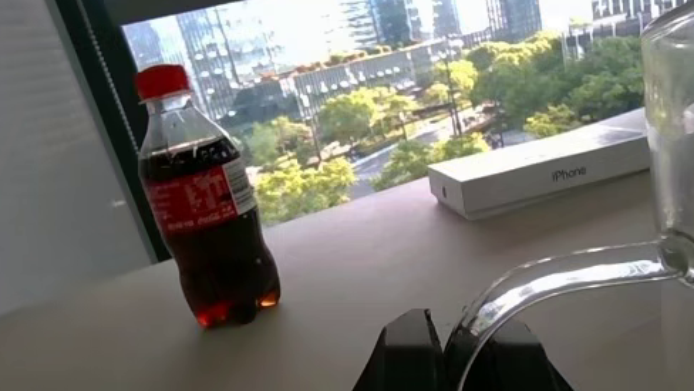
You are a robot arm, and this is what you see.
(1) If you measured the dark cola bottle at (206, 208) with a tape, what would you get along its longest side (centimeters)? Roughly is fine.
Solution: Probably 16 centimeters.
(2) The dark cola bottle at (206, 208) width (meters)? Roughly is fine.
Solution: It's about 0.06 meters across.
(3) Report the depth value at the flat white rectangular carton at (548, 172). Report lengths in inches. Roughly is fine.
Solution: It's 17 inches away.
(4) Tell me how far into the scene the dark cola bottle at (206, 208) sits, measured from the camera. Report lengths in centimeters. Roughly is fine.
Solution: It's 31 centimeters away.
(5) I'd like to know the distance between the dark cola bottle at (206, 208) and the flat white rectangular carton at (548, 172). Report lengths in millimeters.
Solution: approx 260 millimeters
